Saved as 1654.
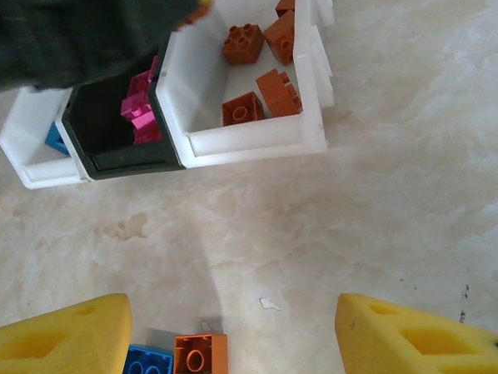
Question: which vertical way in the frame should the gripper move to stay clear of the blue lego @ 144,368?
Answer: up

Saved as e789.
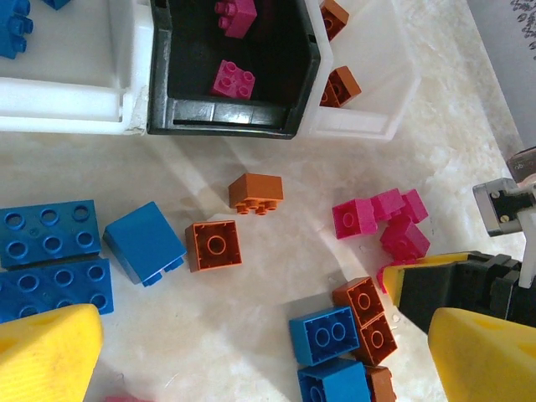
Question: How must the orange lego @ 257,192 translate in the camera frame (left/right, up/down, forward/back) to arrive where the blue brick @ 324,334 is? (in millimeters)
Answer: right 51 millimeters / down 107 millimeters / forward 9 millimeters

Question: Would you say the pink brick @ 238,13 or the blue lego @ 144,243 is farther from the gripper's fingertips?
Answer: the pink brick

